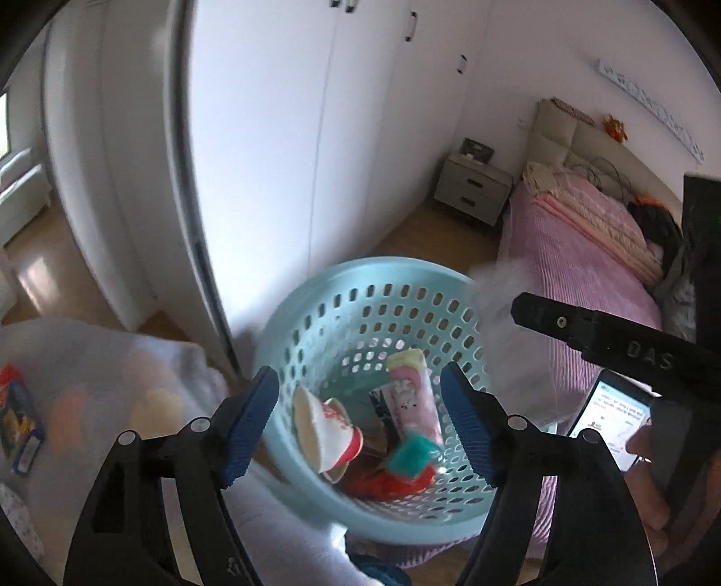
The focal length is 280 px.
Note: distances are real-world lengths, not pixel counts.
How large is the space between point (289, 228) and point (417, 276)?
1.591 ft

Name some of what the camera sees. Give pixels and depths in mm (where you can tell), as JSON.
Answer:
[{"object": "pink wrapper", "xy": [412, 397]}, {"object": "light blue perforated basket", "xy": [325, 293], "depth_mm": 255}, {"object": "clear plastic bag", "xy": [518, 345]}, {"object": "paper cup", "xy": [331, 428], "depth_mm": 234}, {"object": "teal packet", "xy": [412, 455], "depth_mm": 253}]

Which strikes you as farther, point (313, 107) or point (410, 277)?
point (313, 107)

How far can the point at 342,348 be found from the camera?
33.1cm

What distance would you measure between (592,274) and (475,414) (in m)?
1.07

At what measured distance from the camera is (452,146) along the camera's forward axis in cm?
183.6

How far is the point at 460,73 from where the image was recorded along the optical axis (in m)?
1.18

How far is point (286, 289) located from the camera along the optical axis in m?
0.82

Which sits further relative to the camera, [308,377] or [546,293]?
[546,293]

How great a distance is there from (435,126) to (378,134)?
70.5cm

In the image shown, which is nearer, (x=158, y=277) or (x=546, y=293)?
(x=546, y=293)

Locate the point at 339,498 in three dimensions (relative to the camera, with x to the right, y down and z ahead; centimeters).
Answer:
(-1.3, 12.2, 13.6)

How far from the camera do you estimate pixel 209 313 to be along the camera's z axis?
0.55 metres

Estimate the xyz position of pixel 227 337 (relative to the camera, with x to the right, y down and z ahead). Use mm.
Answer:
(-343, 101, 650)

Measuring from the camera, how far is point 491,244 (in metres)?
1.75

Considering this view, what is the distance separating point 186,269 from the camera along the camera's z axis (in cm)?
47.9

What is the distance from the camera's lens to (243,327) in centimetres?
67.3

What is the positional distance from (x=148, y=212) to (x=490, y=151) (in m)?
2.11
